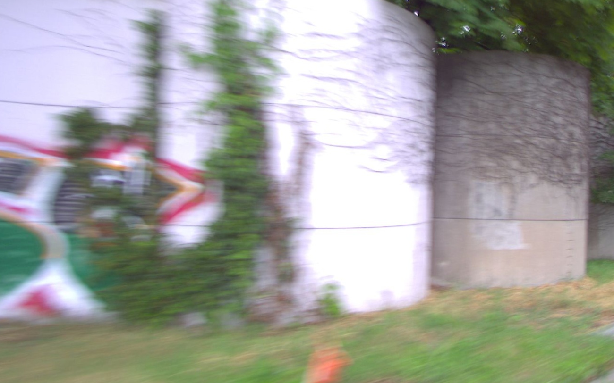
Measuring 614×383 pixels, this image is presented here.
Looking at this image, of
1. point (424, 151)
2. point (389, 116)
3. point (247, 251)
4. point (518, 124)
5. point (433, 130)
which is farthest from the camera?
point (518, 124)

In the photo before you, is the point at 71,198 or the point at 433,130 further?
the point at 433,130

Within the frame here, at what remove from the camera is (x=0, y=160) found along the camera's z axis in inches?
257

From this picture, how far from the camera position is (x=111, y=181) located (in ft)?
21.9

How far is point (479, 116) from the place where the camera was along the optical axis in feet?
27.6

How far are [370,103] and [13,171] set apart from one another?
4.78 m

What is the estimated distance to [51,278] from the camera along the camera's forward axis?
667 centimetres

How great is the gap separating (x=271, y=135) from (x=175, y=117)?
1352mm

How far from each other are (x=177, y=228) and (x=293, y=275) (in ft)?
5.41

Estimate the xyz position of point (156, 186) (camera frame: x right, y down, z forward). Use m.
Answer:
(-1.93, -0.07, 6.32)

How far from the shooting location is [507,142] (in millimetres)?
8318

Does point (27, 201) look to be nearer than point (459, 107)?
Yes

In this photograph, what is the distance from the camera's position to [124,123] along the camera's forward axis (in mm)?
6579

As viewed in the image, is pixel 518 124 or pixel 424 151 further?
pixel 518 124

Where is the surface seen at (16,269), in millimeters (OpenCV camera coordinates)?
(-3790, 991, 6572)

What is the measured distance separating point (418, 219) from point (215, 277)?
3.16 metres

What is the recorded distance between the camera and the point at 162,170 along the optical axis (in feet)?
21.0

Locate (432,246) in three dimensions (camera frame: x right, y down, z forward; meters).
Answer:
(2.39, 1.01, 8.69)

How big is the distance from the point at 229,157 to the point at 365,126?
6.12ft

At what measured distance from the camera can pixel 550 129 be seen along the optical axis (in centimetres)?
841

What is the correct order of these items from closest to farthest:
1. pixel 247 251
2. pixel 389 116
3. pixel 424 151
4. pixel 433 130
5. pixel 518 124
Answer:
pixel 247 251 < pixel 389 116 < pixel 424 151 < pixel 433 130 < pixel 518 124

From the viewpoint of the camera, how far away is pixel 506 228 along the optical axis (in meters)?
8.34

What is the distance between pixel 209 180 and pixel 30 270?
9.17 ft
